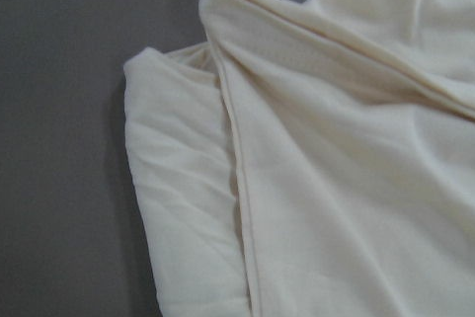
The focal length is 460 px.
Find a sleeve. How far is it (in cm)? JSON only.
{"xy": [180, 146], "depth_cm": 18.5}
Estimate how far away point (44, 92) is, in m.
0.20
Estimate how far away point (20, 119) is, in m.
0.19
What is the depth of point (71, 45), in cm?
20.1
